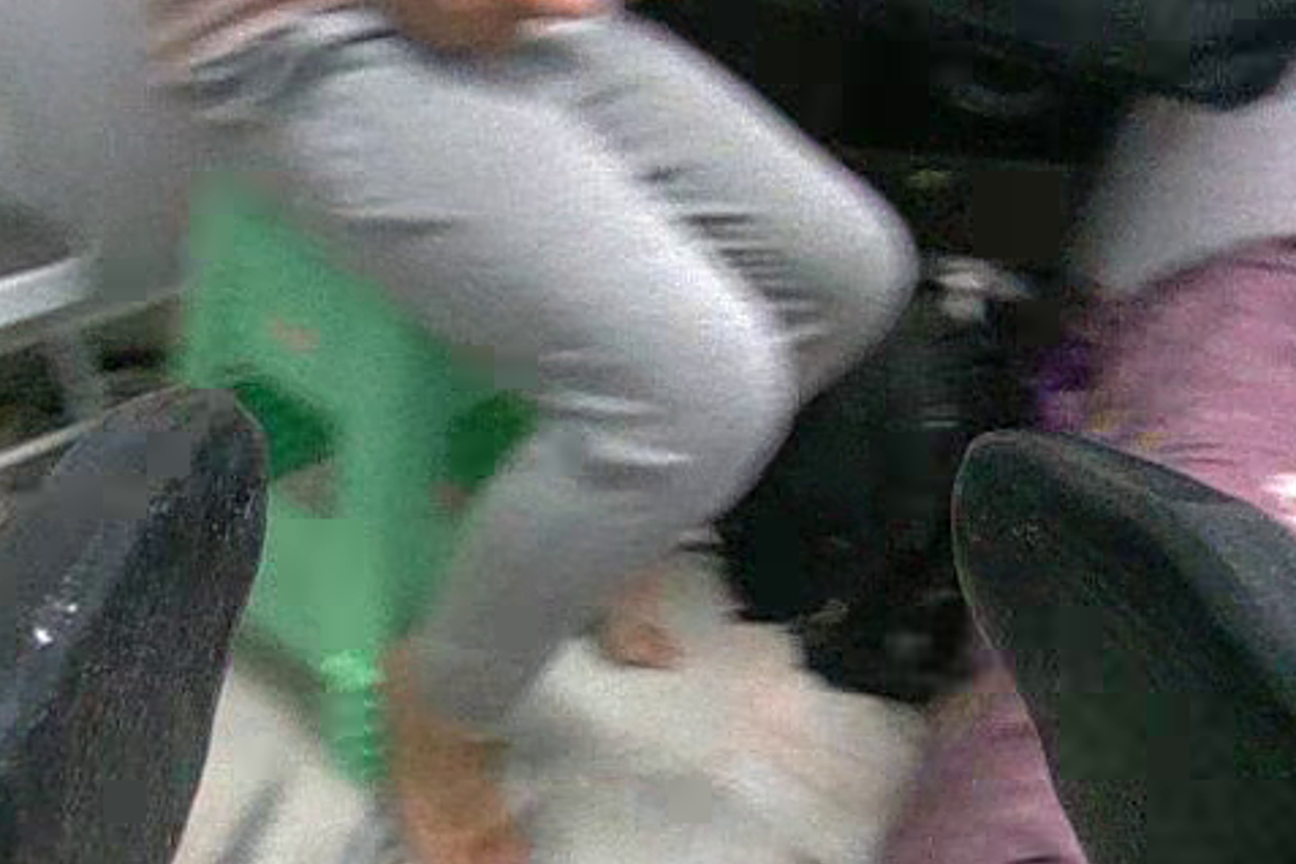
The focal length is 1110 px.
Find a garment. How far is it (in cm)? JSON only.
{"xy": [582, 205], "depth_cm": 71.7}
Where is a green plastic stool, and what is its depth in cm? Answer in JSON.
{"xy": [384, 430], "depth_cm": 89.2}
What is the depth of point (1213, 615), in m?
0.068
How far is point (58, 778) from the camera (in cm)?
6.1
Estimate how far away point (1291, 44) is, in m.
0.998
